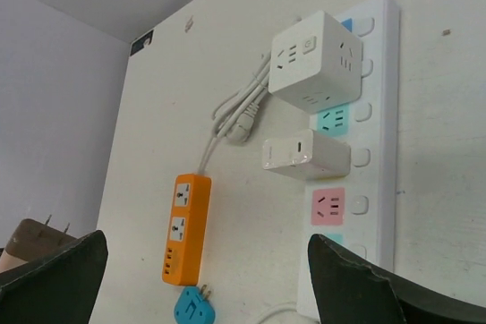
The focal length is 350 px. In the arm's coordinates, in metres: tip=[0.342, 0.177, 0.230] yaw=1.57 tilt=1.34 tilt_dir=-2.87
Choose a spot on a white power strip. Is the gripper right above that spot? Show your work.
White power strip: pixel (351, 208)
Spot straight below the gripper: (414, 279)
Offset right in the image ≈ -0.030 m
Offset up in the image ≈ 0.060 m
Image right, in the arm's axes = (cos(yaw), sin(yaw)) = (cos(1.57), sin(1.57)) = (0.001, 1.000)
Image up, in the arm's axes = (-sin(yaw), cos(yaw)) = (-1.000, 0.001)
Move = offset right × image right + offset up × image up = -0.030 × (0.001, 1.000) + 0.060 × (-1.000, 0.001) = (-0.060, -0.030) m
Goal = tip + move = (0.342, 0.177) + (-0.060, -0.030) = (0.282, 0.147) m
Length of the move = √((-0.060)² + (-0.030)²) = 0.067 m
Lined up (within 0.02 m)? 0.067 ≥ 0.02, so no
